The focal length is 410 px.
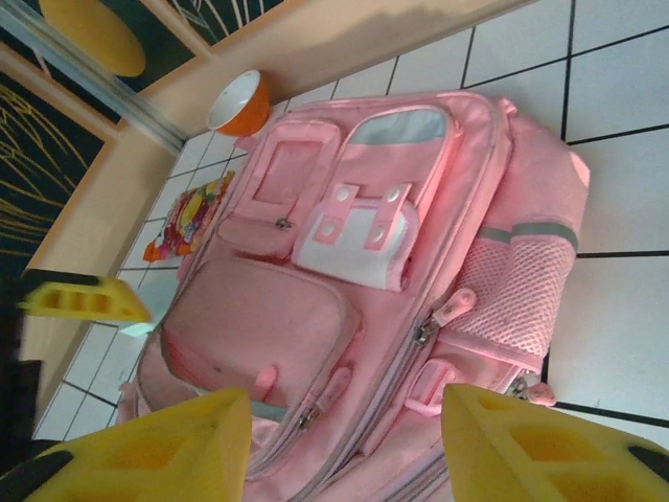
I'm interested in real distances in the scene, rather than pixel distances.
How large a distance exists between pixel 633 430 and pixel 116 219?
86.3 centimetres

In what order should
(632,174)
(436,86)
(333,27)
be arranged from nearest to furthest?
(632,174)
(436,86)
(333,27)

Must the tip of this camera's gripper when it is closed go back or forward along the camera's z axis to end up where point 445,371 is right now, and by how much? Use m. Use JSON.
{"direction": "forward", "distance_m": 0.145}

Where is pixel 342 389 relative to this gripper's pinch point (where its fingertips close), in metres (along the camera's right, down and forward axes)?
(0.003, 0.049, 0.164)

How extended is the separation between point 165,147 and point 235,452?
3.070 feet

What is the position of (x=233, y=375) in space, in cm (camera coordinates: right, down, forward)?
(-7.6, 9.1, 31.1)

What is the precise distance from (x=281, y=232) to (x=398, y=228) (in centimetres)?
13.2

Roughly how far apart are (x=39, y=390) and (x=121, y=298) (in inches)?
3.68

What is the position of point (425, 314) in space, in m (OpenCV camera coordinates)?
(0.058, 0.037, 0.261)

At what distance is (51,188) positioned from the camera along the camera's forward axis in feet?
2.429

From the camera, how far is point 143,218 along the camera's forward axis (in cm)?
79.6

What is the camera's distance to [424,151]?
322 millimetres

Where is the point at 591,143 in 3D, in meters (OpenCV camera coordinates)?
(0.196, -0.085, 0.311)

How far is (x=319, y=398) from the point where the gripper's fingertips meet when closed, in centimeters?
17.0

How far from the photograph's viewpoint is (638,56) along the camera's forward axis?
322 millimetres

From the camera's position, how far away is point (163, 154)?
0.901 metres

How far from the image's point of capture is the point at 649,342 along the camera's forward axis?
232mm

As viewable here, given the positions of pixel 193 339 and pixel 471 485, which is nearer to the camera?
pixel 471 485

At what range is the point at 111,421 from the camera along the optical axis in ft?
1.710

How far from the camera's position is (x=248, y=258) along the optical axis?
0.392 m

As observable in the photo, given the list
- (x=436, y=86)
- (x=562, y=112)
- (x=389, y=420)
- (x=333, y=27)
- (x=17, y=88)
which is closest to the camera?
(x=389, y=420)

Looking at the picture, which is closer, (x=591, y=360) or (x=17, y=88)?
(x=591, y=360)

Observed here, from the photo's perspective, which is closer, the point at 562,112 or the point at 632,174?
the point at 632,174

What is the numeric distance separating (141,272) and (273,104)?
1.160 ft

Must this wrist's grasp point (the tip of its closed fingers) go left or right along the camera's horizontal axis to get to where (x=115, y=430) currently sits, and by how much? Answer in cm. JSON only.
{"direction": "left", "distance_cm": 4.0}

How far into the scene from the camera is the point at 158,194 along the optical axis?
82.8 centimetres

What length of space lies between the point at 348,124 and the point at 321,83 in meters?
0.264
